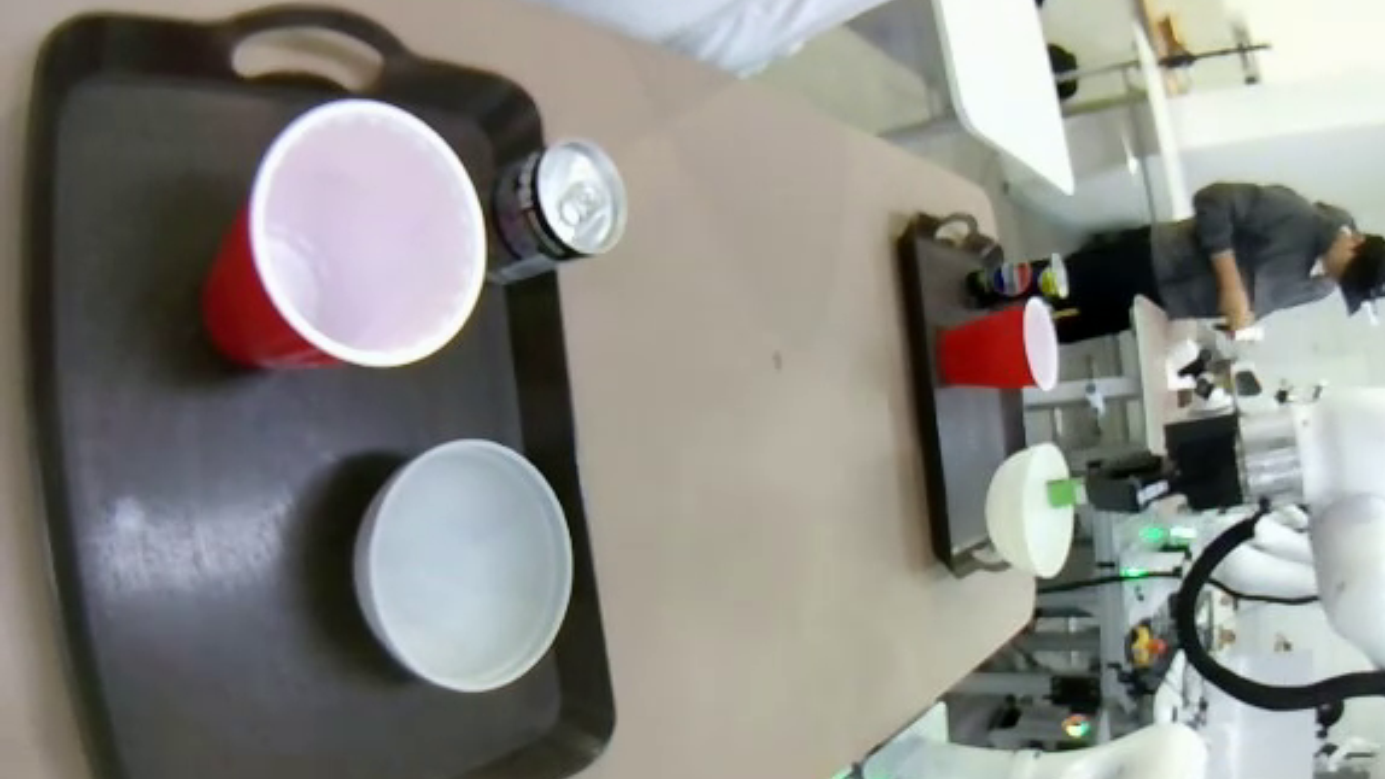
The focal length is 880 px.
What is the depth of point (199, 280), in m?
0.32
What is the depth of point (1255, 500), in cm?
66.9
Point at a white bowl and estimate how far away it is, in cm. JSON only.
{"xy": [464, 555], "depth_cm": 42.1}
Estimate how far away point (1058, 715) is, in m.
2.65
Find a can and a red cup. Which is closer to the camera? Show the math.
Can: pixel (560, 201), depth ≈ 43.1 cm
Red cup: pixel (1004, 350), depth ≈ 89.4 cm
Depths: 43.1 < 89.4
Answer: can
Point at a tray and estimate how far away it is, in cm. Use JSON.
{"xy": [254, 727], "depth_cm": 32.9}
